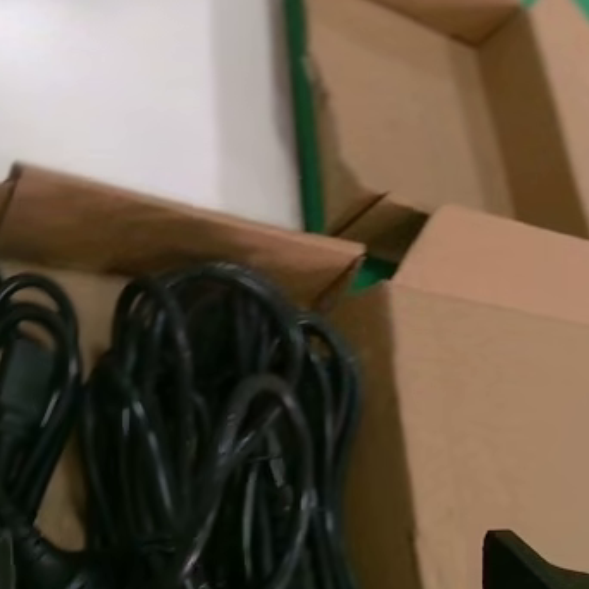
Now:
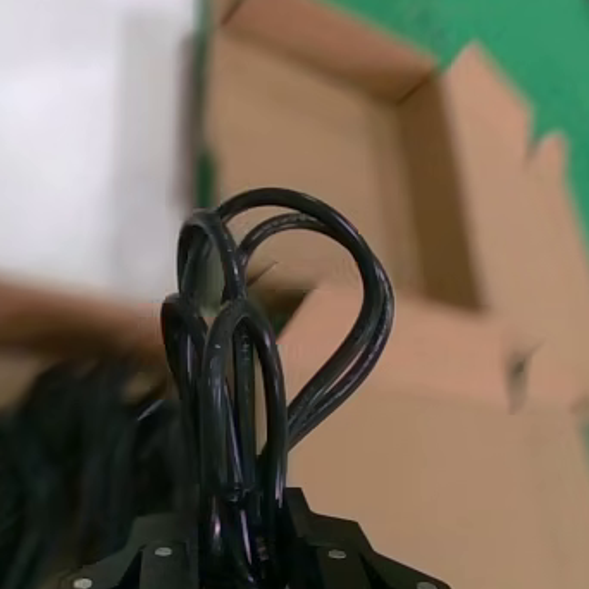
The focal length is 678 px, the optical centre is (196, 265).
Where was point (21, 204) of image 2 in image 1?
[132, 137]
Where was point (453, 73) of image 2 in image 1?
[538, 10]
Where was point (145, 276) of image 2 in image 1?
[256, 208]
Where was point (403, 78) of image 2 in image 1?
[488, 16]
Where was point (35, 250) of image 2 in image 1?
[150, 182]
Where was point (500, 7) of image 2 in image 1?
out of view
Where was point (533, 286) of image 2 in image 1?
out of view
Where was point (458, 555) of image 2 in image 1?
out of view
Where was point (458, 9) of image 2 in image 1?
out of view
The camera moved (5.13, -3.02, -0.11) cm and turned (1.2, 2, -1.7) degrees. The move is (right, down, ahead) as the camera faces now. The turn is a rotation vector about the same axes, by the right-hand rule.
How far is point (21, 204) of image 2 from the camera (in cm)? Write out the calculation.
Match in image 1: (132, 137)
Lens distortion: small
Corrected for the turn = (132, 137) rotated by (-1.2, -2, 1.7) degrees = (112, 149)
Shift in x = 112 - 21 = 91 px
Pixels from centre = 112 - 196 = -84 px
Depth = (focal length * move right - pixels from centre * move ahead) / shift = (678 * 5.13 - (-84) * (-0.11)) / 91 = (3478.14 - 9.24) / 91 = 3468.9 / 91 = 38.1 cm
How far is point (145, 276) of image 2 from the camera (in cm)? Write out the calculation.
Match in image 1: (256, 208)
Lens distortion: small
Corrected for the turn = (256, 208) rotated by (-1.2, -2, 1.7) degrees = (234, 224)
Shift in x = 234 - 145 = 89 px
Pixels from centre = 234 - 196 = 38 px
Depth = (focal length * move right - pixels from centre * move ahead) / shift = (678 * 5.13 - 38 * (-0.11)) / 89 = (3478.14 - (-4.18)) / 89 = 3482.32 / 89 = 39.1 cm
